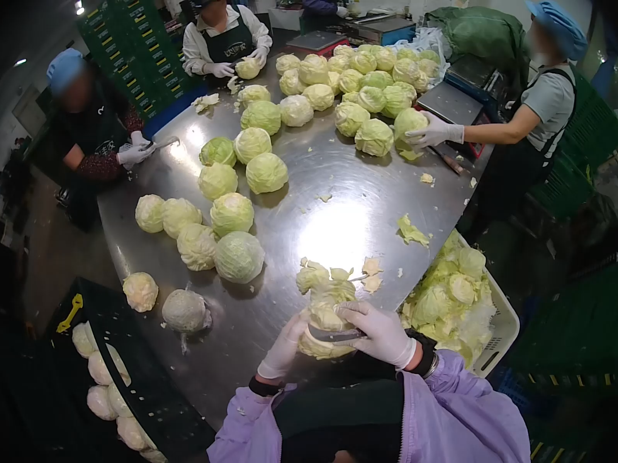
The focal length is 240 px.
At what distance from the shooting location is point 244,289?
61.4cm

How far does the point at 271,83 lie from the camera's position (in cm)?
119.1

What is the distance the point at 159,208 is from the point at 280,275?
1.402 feet

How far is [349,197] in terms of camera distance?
702 mm

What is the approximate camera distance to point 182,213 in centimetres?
61.8

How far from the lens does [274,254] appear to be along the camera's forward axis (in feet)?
2.139

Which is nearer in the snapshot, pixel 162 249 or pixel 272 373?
pixel 272 373

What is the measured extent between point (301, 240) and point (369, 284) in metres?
0.218

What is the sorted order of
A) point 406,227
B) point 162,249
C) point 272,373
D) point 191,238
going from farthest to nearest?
1. point 162,249
2. point 406,227
3. point 191,238
4. point 272,373

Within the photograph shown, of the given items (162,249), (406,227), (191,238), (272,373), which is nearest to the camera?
(272,373)

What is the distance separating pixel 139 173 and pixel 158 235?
1.402 ft

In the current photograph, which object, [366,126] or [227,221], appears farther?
[366,126]

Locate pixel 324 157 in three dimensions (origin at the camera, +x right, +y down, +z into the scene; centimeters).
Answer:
(5.2, -24.7, 76.6)

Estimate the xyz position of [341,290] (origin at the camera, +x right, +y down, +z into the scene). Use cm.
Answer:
(7.8, 14.3, 56.2)

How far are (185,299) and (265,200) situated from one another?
1.248ft

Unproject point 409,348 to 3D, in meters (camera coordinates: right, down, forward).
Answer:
(0.156, 0.183, 0.314)

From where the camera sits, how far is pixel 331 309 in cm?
36.7

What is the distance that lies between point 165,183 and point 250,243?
24.21 inches

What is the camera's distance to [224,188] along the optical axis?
2.152 ft

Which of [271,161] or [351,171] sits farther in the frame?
[351,171]

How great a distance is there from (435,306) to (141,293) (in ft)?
2.975

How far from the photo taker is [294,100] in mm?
758

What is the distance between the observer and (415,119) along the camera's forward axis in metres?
0.623
